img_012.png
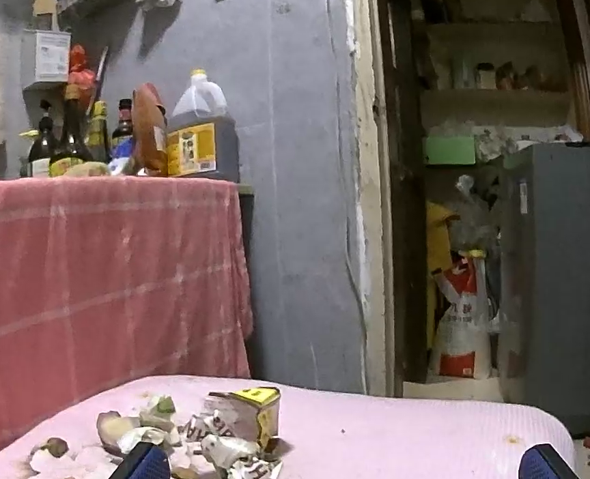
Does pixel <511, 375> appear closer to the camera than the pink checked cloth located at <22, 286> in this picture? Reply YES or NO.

NO

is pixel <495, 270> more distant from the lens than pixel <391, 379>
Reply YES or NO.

YES

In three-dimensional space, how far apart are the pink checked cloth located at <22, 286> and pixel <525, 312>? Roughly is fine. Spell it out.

one thousand one hundred sixty-nine millimetres

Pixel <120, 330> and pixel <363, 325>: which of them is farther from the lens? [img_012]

pixel <363, 325>

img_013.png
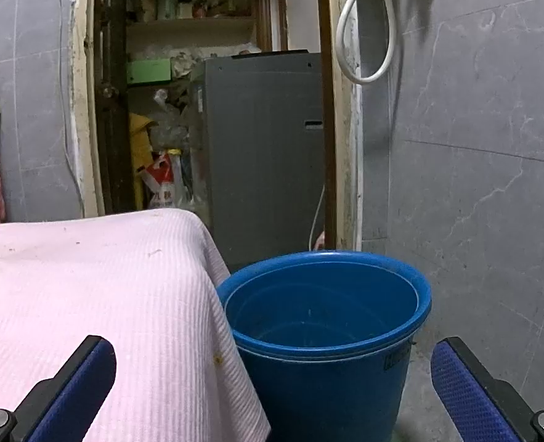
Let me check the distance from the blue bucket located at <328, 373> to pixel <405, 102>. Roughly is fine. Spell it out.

eight hundred nineteen millimetres

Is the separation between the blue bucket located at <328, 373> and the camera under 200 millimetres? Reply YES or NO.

NO

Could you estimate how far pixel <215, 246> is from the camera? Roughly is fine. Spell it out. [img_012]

six hundred eighty-eight millimetres

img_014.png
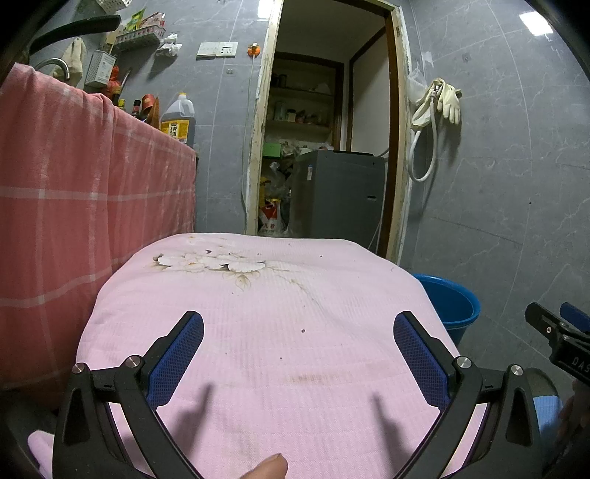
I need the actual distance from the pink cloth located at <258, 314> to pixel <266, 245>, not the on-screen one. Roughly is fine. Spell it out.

two hundred sixty-six millimetres

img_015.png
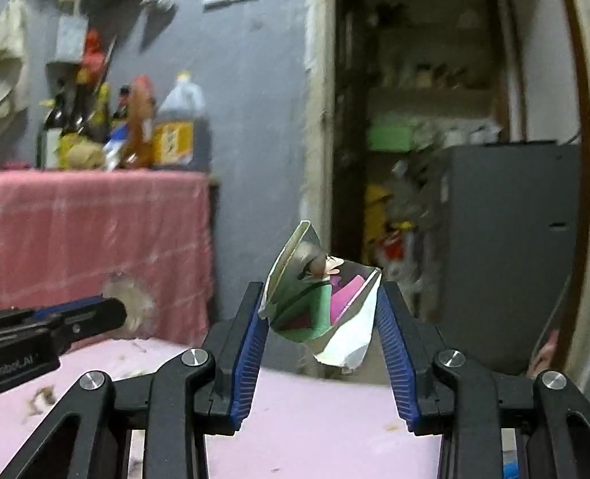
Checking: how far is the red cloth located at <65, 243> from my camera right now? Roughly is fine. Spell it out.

four hundred fourteen millimetres

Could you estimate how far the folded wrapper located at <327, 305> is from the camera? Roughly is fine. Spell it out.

one hundred thirty millimetres

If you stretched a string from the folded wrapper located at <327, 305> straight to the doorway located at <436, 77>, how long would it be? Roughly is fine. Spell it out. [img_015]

two thousand sixty-two millimetres

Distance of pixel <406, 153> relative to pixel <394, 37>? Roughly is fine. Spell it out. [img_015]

seven hundred sixty-seven millimetres

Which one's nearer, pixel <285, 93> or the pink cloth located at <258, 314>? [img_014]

the pink cloth located at <258, 314>

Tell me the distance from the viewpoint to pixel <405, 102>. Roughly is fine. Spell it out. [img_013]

nine hundred forty-two millimetres

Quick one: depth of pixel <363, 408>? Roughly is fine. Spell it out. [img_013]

three hundred eighty-one millimetres

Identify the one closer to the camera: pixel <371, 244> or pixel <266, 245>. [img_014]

pixel <266, 245>

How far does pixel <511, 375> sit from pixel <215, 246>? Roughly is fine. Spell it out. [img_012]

one thousand sixty-two millimetres

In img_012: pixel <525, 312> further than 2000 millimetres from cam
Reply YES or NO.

NO

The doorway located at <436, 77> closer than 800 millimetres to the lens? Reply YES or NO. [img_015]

NO

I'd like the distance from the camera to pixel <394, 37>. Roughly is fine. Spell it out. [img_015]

one thousand seven hundred ninety-four millimetres

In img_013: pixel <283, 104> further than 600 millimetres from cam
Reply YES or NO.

YES

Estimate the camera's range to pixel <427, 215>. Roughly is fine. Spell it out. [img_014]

nine hundred ninety-five millimetres

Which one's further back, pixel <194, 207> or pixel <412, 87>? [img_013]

pixel <194, 207>

